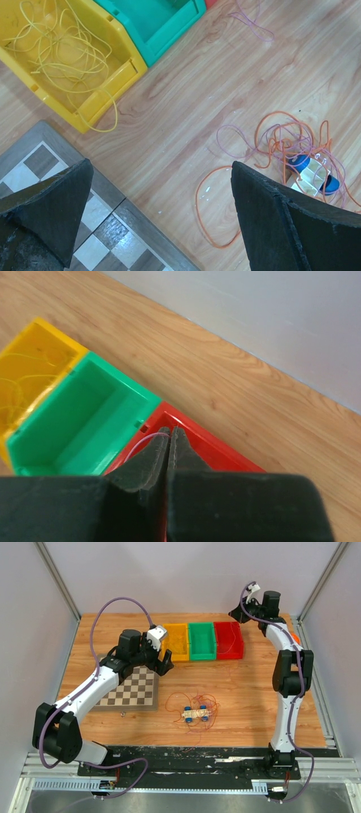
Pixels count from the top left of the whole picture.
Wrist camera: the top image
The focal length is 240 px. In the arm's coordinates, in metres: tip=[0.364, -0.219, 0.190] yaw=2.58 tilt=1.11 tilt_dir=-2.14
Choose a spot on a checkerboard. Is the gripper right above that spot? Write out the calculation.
Checkerboard: at (32, 169)
Spot straight below the gripper: (156, 180)
Gap right in the image ≈ -0.150 m
Gap up in the image ≈ 0.009 m
Image right, in the arm's axes = (cos(yaw), sin(yaw)) = (cos(2.58), sin(2.58)) = (-0.846, 0.533)
Image up, in the arm's axes = (-sin(yaw), cos(yaw)) = (-0.533, -0.846)
Move = gap right × image right + gap up × image up = -0.150 × (-0.846, 0.533) + 0.009 × (-0.533, -0.846) = (0.122, -0.088) m
Goal = tip + move = (0.364, -0.219) + (0.122, -0.088) = (0.486, -0.307) m
Length of the move = √(0.122² + (-0.088)²) = 0.150 m
Lined up (within 0.02 m)? 0.150 ≥ 0.02, so no
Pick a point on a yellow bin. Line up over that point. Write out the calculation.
Yellow bin: at (105, 99)
Spot straight below the gripper: (156, 180)
Gap right in the image ≈ -0.066 m
Gap up in the image ≈ 0.096 m
Image right, in the arm's axes = (cos(yaw), sin(yaw)) = (cos(2.58), sin(2.58)) = (-0.846, 0.533)
Image up, in the arm's axes = (-sin(yaw), cos(yaw)) = (-0.533, -0.846)
Move = gap right × image right + gap up × image up = -0.066 × (-0.846, 0.533) + 0.096 × (-0.533, -0.846) = (0.005, -0.116) m
Goal = tip + move = (0.364, -0.219) + (0.005, -0.116) = (0.369, -0.335) m
Length of the move = √(0.005² + (-0.116)²) = 0.116 m
Lined up before the move (within 0.02 m)? 0.116 ≥ 0.02, so no
